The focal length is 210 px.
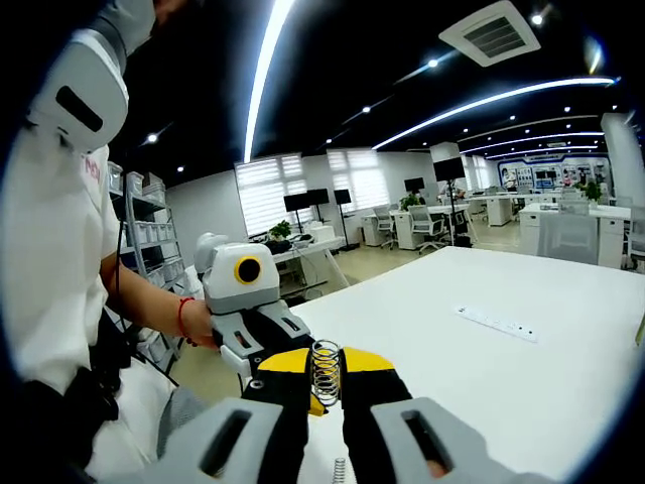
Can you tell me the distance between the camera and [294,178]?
4.79 meters

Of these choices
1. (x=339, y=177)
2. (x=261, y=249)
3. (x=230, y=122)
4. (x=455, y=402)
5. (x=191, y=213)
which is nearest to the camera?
(x=261, y=249)

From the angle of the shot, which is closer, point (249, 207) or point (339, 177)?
point (249, 207)

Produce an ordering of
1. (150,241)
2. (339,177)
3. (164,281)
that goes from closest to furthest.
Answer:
(150,241), (164,281), (339,177)

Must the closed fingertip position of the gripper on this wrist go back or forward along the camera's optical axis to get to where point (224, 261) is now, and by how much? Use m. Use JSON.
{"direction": "forward", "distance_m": 0.049}

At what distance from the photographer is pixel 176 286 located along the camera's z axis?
269.1 cm

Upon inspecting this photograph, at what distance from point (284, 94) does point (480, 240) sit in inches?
169.86

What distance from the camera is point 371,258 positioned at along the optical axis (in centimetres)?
407.7

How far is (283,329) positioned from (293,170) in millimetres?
5051

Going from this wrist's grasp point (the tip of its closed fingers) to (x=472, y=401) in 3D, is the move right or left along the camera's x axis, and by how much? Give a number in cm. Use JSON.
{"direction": "right", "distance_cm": 24.5}

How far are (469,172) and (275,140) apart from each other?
19.886 ft

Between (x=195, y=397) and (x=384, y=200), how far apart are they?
5.88m

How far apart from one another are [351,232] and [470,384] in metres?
5.08

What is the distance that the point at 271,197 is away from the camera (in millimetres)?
4636

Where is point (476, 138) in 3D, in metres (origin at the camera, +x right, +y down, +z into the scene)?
(4.540, -3.372, 4.601)

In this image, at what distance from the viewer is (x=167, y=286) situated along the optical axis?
2.07 m

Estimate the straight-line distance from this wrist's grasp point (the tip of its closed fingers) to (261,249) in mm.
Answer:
117

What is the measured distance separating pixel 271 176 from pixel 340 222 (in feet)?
6.53

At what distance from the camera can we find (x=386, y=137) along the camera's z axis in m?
4.88

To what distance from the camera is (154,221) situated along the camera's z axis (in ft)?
8.20

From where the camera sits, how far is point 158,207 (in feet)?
7.60

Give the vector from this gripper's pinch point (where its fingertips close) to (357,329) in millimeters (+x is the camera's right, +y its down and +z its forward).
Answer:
(84, 168, 452)

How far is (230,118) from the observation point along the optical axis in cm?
264.8

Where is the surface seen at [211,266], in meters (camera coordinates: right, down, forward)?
(-0.113, 0.017, 0.185)

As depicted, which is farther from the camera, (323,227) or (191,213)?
(191,213)

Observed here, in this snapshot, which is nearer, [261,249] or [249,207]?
[261,249]

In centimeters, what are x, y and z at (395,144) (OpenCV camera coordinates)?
(198.3, -302.3, 536.2)
